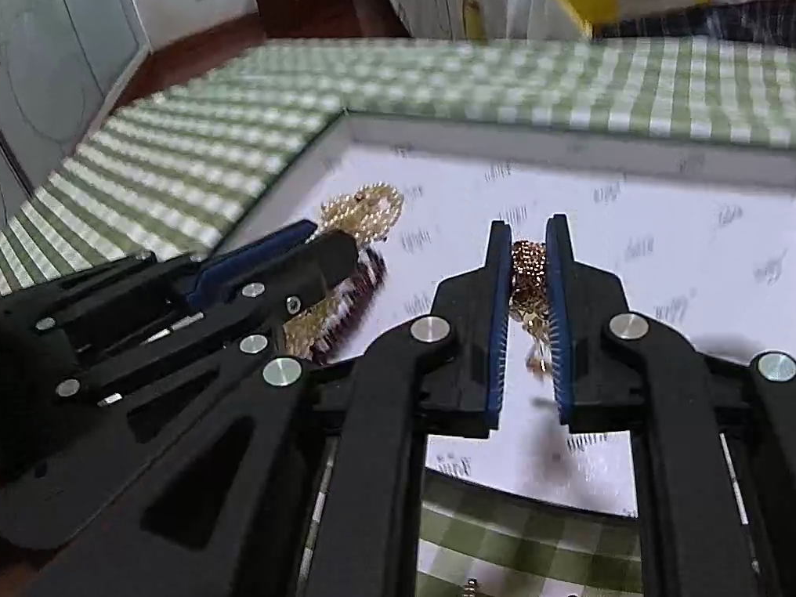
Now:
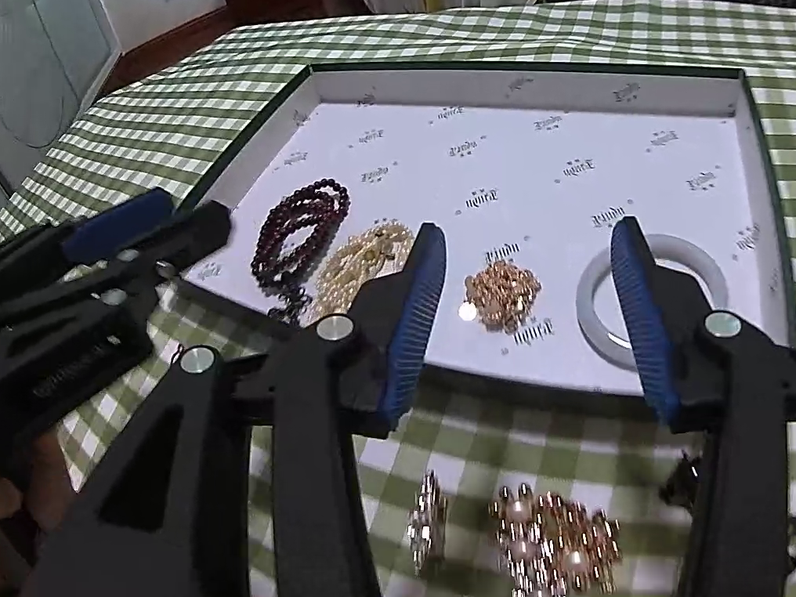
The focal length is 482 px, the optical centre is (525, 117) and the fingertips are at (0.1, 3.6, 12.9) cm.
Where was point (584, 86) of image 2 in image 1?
[646, 155]
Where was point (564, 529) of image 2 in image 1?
out of view
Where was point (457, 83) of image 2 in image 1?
[506, 142]
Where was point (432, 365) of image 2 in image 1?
[485, 486]
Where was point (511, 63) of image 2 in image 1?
[565, 126]
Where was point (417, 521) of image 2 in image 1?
out of view
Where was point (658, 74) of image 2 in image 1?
[725, 148]
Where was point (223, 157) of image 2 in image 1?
[254, 203]
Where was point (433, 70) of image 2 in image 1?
[479, 127]
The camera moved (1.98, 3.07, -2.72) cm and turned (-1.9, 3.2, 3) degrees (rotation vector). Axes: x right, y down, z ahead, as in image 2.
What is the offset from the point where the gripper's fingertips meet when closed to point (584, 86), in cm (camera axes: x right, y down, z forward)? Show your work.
Same point in image 1: (646, 155)
Lens distortion: small
Without the rotation = (646, 155) rotated by (1.9, -3.2, -3) degrees = (619, 133)
Parallax in y = 133 - 86 = 47 px
Pixels from centre = 133 - 117 = 16 px
Depth = (focal length · move down - pixels from centre · move ahead) / parallax = (482 · 3.07 - 16 · (-2.72)) / 47 = (1479.74 - (-43.52)) / 47 = 1523.26 / 47 = 32.4 cm
Right of the camera = (x - centre x) · depth / focal length = (584 - 525) · 32.4 / 482 = 4.0 cm
Down from the camera = (y - centre y) · depth / focal length = (86 - 117) · 32.4 / 482 = -2.1 cm
Offset = (right, down, depth) - fingertips = (4.0, -2.1, 32.4) - (0.1, 3.6, 12.9) = (3.9, -5.7, 19.5) cm
If I closed now, would that point be between the fingertips? no
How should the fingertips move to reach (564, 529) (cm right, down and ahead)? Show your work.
Same point in image 1: out of view, so can't triangulate
Depth by eye ≈ 12.2 cm
Right of the camera ≈ 1.4 cm
Down from the camera ≈ 14.5 cm
Offset = (right, down, depth) - fingertips = (1.4, 14.5, 12.2) - (0.1, 3.6, 12.9) = (1.3, 10.9, -0.7) cm
If I closed now, would that point be between the fingertips? no
